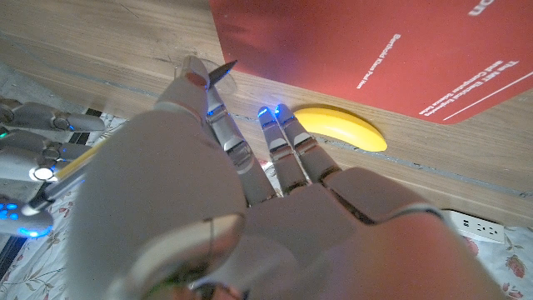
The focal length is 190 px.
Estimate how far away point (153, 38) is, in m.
0.251
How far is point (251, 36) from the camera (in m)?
0.158
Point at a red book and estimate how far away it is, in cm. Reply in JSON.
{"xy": [376, 50], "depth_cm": 13.7}
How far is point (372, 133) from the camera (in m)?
0.270
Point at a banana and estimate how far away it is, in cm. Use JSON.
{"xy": [341, 127], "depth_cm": 26.4}
